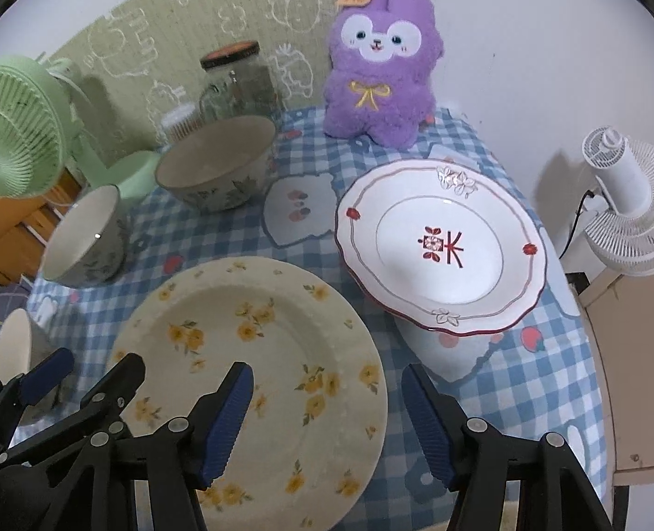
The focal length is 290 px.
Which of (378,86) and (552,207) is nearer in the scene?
(378,86)

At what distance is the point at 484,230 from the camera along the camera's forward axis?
23.5 cm

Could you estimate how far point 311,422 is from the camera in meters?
0.156

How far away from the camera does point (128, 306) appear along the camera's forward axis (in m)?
0.234

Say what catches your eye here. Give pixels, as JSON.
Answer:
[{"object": "white fan", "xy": [631, 218]}]

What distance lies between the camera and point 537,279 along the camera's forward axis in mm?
175

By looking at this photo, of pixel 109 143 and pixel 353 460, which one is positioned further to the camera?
pixel 109 143

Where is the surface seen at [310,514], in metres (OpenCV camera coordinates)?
(-0.009, 0.129, 0.108)

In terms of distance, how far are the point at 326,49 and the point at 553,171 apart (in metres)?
0.543

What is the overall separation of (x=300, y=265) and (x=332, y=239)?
0.121ft

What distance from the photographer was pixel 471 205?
0.246m

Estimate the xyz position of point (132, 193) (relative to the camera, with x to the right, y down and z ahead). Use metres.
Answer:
(-0.265, -0.107, 0.319)

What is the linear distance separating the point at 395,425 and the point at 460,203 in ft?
0.675

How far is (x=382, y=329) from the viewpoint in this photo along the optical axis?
0.655ft

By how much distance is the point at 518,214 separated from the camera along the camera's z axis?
214 mm

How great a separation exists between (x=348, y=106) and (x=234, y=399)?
0.316 m

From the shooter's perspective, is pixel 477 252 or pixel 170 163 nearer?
pixel 477 252

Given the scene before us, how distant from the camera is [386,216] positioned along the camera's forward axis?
24.8cm
